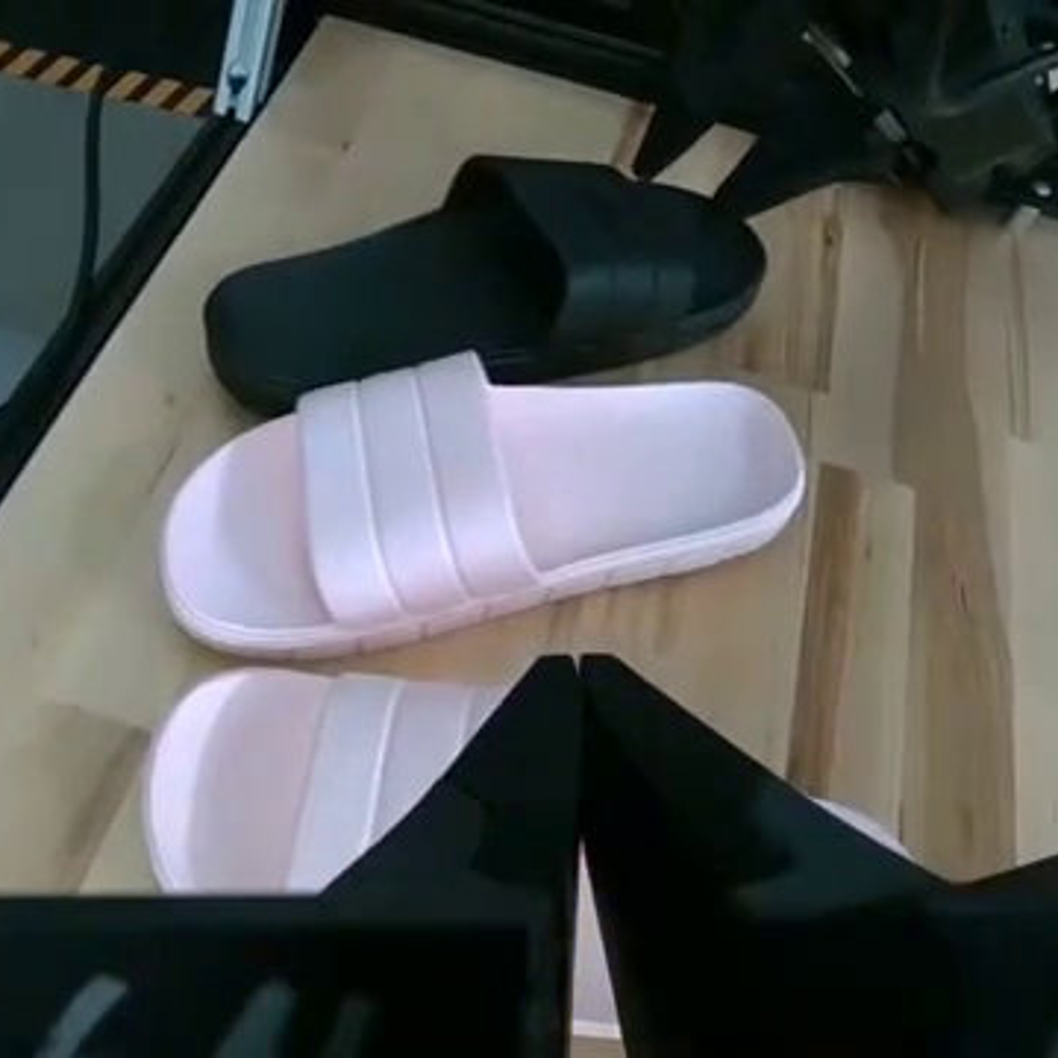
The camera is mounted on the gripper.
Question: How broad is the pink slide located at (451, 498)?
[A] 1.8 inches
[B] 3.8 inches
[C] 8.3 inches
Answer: B

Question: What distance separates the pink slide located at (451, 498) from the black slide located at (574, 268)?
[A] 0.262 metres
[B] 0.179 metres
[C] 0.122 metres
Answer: C

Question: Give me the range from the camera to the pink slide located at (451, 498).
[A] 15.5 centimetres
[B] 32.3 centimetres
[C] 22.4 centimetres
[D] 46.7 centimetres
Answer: B

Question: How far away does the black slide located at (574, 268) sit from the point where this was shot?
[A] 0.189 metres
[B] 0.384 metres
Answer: B

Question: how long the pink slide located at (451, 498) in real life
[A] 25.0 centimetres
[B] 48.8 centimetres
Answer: A

